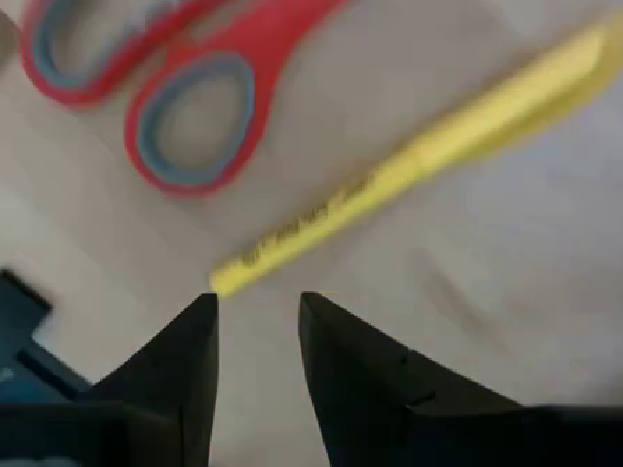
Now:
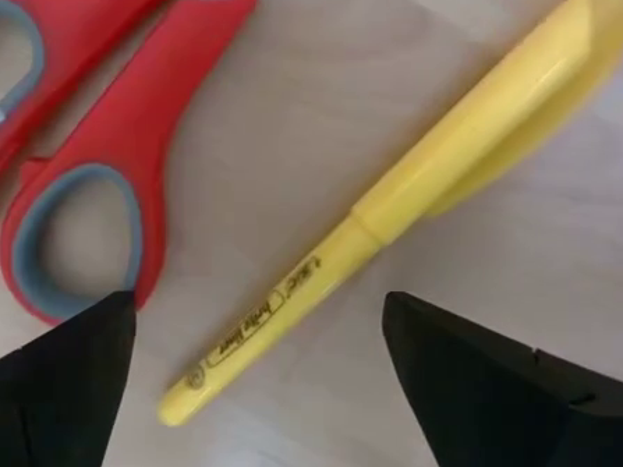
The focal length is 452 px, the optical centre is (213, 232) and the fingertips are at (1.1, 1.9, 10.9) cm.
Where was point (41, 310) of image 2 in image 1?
[150, 170]
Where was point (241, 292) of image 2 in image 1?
[305, 195]
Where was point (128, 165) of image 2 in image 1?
[256, 70]
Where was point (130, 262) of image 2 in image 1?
[223, 151]
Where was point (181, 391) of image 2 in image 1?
[235, 265]
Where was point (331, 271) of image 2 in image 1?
[380, 187]
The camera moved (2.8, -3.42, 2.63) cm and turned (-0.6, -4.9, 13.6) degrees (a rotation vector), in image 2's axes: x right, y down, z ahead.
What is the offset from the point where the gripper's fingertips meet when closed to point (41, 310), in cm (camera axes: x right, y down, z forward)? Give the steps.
Same point in image 1: (150, 170)
Lens distortion: small
Corrected for the turn = (150, 170) rotated by (0.6, 4.9, -13.6) degrees = (175, 178)
Shift in x = 175 - 41 = 134 px
Pixels from centre = 175 - 213 = -38 px
Depth = (focal length * move right - pixels from centre * move ahead) / shift = (452 * 2.8 - (-38) * 2.63) / 134 = (1265.6 - (-99.94)) / 134 = 1365.54 / 134 = 10.2 cm
Right of the camera = (x - centre x) * depth / focal length = (41 - 213) * 10.2 / 452 = -3.9 cm
Down from the camera = (y - centre y) * depth / focal length = (310 - 232) * 10.2 / 452 = 1.8 cm
From the fingertips = (right, down, depth) - fingertips = (-3.9, 1.8, 10.2) - (1.1, 1.9, 10.9) = (-5.0, -0.1, -0.7) cm
Between the fingers? maybe
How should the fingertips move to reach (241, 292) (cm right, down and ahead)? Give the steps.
Same point in image 1: (305, 195)
Lens distortion: small
Corrected for the turn = (305, 195) rotated by (0.6, 4.9, -13.6) degrees = (334, 164)
Shift in y = 164 - 292 = -128 px
Pixels from centre = 164 - 232 = -68 px
Depth = (focal length * move down - pixels from centre * move ahead) / shift = (452 * (-3.42) - (-68) * 2.63) / (-128) = (-1545.84 - (-178.84)) / (-128) = -1367 / (-128) = 10.7 cm
Right of the camera = (x - centre x) * depth / focal length = (241 - 213) * 10.7 / 452 = 0.7 cm
Down from the camera = (y - centre y) * depth / focal length = (292 - 232) * 10.7 / 452 = 1.4 cm
From the fingertips = (right, down, depth) - fingertips = (0.7, 1.4, 10.7) - (1.1, 1.9, 10.9) = (-0.4, -0.5, -0.2) cm
Between the fingers? yes
